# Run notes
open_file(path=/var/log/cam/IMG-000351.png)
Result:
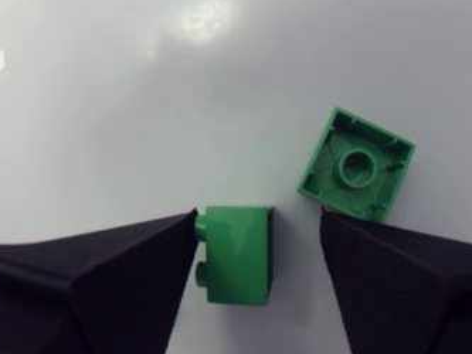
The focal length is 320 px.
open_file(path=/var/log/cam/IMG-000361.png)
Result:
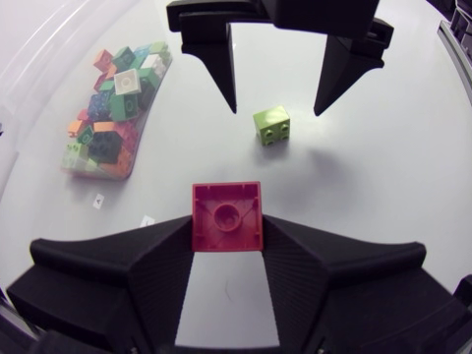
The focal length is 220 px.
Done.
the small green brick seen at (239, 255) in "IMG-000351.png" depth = 10 cm
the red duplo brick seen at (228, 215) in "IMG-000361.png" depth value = 10 cm
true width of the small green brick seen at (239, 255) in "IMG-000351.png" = 2 cm
